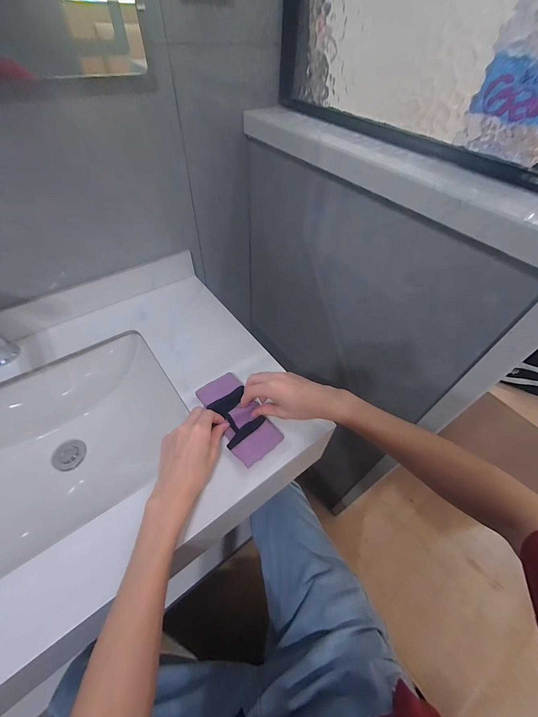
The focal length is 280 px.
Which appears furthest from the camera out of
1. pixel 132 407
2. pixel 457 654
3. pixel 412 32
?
pixel 457 654

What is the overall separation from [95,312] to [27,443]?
0.279m

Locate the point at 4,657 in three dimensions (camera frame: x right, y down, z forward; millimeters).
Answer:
(-273, 309, 291)

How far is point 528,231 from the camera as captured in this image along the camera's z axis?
29.1 centimetres

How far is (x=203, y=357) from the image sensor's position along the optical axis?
0.544 metres

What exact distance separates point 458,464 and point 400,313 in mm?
245

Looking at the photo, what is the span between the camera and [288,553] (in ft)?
1.890

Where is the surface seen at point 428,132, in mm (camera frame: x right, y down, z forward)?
(221, -313, 390)

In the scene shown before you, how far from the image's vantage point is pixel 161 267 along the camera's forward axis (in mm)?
615

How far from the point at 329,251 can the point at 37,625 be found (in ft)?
2.143

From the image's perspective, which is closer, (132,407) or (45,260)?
(45,260)

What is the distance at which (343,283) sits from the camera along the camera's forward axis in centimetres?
53.8

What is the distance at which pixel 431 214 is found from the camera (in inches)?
13.98

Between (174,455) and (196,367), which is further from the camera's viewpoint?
(196,367)

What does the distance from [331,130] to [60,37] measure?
2.701 feet

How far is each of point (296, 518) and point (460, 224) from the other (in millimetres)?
604

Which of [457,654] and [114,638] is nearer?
[114,638]

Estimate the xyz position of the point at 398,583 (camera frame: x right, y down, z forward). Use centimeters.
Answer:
(46.1, 80.4, 100.5)

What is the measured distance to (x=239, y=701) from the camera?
43.0cm

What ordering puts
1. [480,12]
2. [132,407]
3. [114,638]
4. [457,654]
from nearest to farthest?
[114,638]
[480,12]
[132,407]
[457,654]

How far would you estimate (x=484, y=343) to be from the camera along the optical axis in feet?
1.232

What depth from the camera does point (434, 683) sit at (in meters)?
0.859

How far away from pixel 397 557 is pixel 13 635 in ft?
3.750
